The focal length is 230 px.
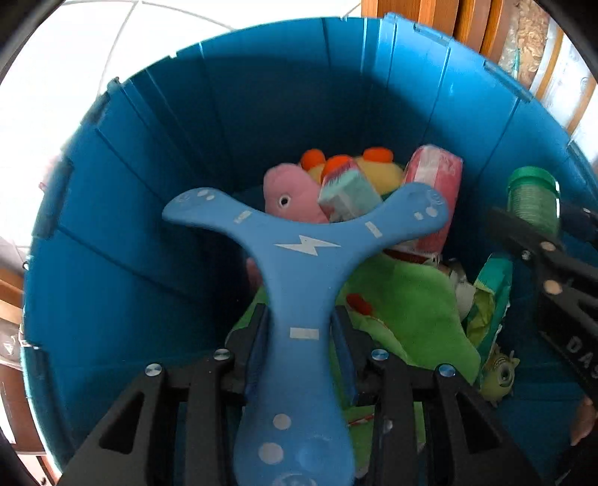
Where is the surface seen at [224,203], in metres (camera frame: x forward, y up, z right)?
(0.149, 0.034, -0.051)

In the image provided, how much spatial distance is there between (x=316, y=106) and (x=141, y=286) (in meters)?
0.35

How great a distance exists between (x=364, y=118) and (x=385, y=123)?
55mm

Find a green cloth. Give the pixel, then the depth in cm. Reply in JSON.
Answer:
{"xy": [411, 299], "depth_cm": 14.9}

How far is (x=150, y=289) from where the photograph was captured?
157mm

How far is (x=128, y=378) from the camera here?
0.315 ft

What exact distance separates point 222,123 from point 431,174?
0.28 m

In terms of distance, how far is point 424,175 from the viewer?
176 millimetres

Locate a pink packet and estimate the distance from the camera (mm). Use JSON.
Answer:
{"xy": [447, 175], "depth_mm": 167}

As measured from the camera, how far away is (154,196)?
20.2cm

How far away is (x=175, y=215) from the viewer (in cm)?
15.3

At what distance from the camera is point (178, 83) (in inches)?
8.21

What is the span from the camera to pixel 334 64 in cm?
26.4

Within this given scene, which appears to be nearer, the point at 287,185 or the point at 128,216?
the point at 128,216

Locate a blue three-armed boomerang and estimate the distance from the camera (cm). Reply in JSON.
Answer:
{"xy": [303, 254], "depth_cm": 12.8}

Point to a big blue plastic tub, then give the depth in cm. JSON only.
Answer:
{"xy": [142, 209], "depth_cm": 17.8}

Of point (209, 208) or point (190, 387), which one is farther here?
point (209, 208)

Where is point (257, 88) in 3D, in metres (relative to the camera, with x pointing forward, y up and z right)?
(0.264, 0.236, -0.060)

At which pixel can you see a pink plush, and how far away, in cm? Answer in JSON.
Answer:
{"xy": [288, 198], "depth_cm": 21.5}

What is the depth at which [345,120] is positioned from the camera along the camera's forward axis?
35.8cm

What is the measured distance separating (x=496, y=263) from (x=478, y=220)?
0.274 ft

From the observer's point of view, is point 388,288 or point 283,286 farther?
point 388,288
